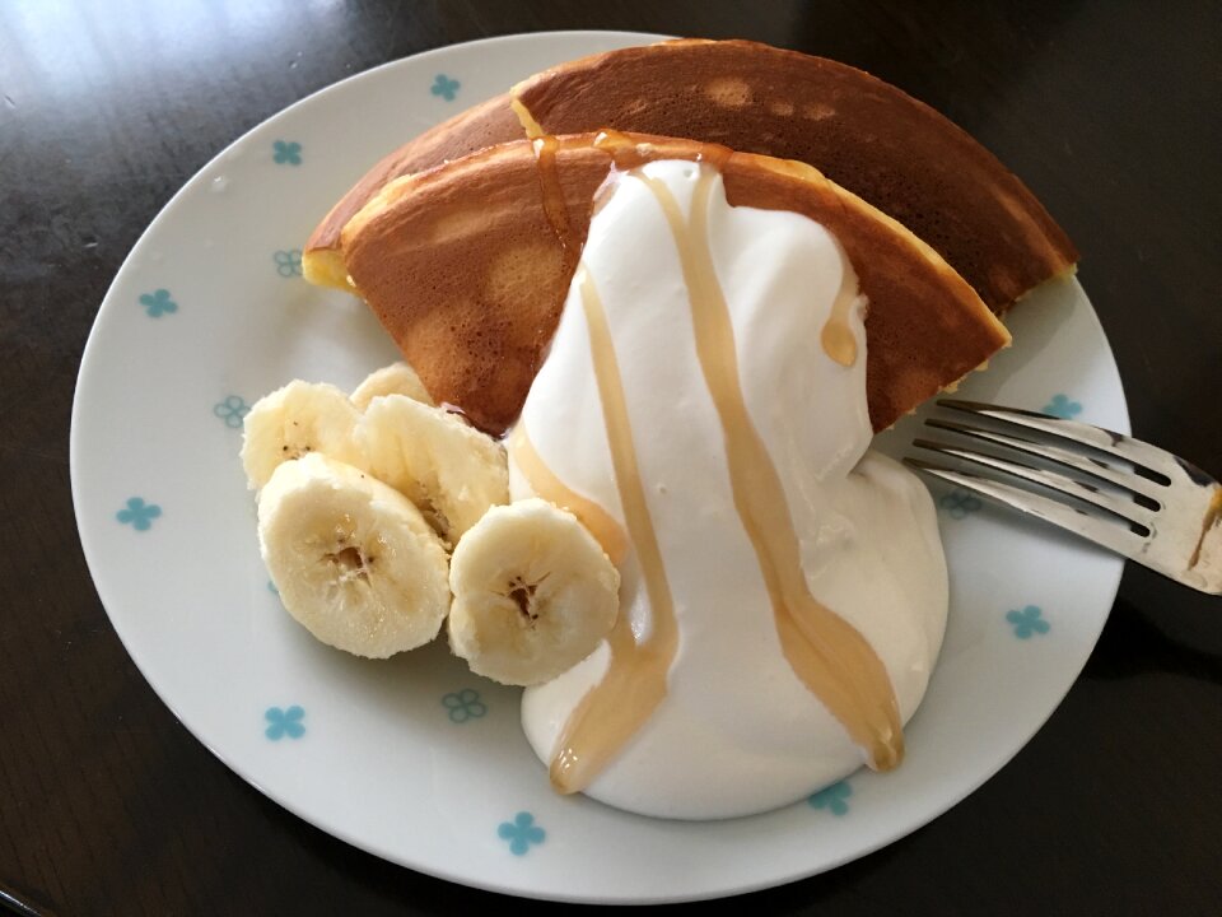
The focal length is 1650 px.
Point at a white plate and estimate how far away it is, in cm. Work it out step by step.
Position in the image: (423, 704)
Edges: (79, 391), (1011, 750)
Span in the image = √((1011 - 79)² + (750 - 391)²) = 999 px
Actual span ≈ 20.6 cm
Distance from the camera = focal length × actual span / span in the image = 1650 × 20.6 / 999 = 34.0 cm
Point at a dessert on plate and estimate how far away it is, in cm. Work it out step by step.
Position in the image: (658, 410)
Edges: (525, 729), (817, 60)
Span in the image = √((817 - 525)² + (729 - 60)²) = 730 px
Actual span ≈ 14.7 cm
Distance from the camera = focal length × actual span / span in the image = 1650 × 14.7 / 730 = 33.2 cm
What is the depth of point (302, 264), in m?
0.385
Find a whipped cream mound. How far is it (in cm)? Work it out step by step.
Position in the image: (698, 518)
Edges: (693, 162), (764, 809)
Span in the image = √((764 - 693)² + (809 - 162)²) = 651 px
Actual span ≈ 12.9 cm
Distance from the camera = focal length × actual span / span in the image = 1650 × 12.9 / 651 = 32.7 cm
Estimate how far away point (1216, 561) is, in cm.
34.2
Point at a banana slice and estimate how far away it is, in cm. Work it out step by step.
Position in the image: (353, 558)
Edges: (276, 469), (427, 642)
Span in the image = √((427 - 276)² + (642 - 469)²) = 230 px
Actual span ≈ 4.5 cm
Distance from the camera = focal length × actual span / span in the image = 1650 × 4.5 / 230 = 32.3 cm
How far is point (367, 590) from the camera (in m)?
0.322
